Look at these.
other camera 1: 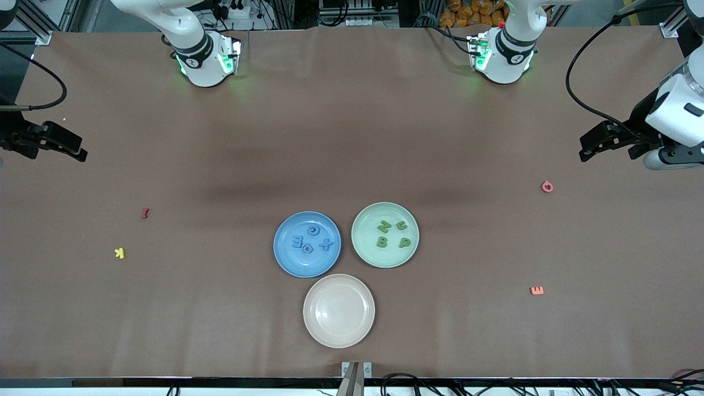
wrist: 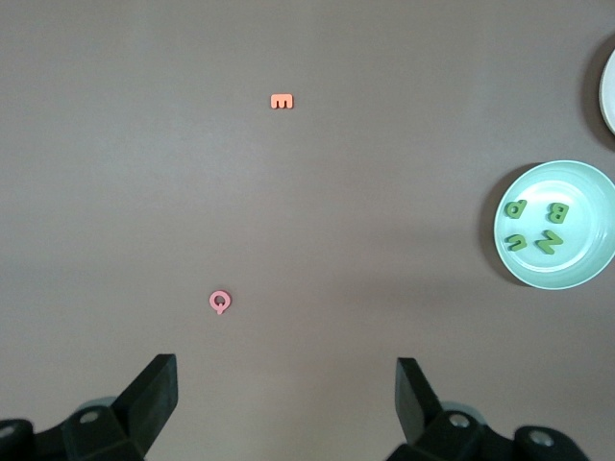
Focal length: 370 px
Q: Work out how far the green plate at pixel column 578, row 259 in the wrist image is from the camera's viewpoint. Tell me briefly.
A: I'd estimate 58.7 centimeters.
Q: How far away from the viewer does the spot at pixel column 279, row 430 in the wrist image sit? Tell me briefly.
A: It's about 63.3 centimeters away.
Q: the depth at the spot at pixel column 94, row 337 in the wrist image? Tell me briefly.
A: Approximately 61.4 centimeters.
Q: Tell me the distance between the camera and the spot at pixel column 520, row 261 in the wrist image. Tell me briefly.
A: 58.7 centimeters, roughly.
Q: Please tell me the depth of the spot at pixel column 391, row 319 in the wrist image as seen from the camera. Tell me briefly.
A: Approximately 60.8 centimeters.
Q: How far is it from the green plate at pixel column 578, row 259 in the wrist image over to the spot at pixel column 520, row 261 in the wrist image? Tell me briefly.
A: Estimated: 9.3 centimeters.
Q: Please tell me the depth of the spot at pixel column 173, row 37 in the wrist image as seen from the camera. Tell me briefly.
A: 55.5 centimeters or so.
